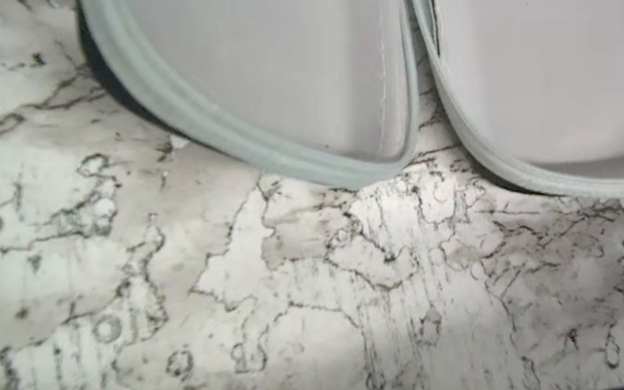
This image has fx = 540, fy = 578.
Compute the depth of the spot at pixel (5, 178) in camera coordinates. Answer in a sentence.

The spot at pixel (5, 178) has a depth from the camera of 0.121 m.

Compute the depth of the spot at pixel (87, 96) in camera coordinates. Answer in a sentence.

The spot at pixel (87, 96) has a depth from the camera of 0.130 m.

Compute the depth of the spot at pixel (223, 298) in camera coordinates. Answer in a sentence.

The spot at pixel (223, 298) has a depth from the camera of 0.120 m.

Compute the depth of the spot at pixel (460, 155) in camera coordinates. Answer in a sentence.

The spot at pixel (460, 155) has a depth from the camera of 0.143 m.

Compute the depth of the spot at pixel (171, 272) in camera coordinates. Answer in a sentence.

The spot at pixel (171, 272) has a depth from the camera of 0.120 m.

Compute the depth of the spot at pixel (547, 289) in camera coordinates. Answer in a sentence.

The spot at pixel (547, 289) has a depth from the camera of 0.135 m.

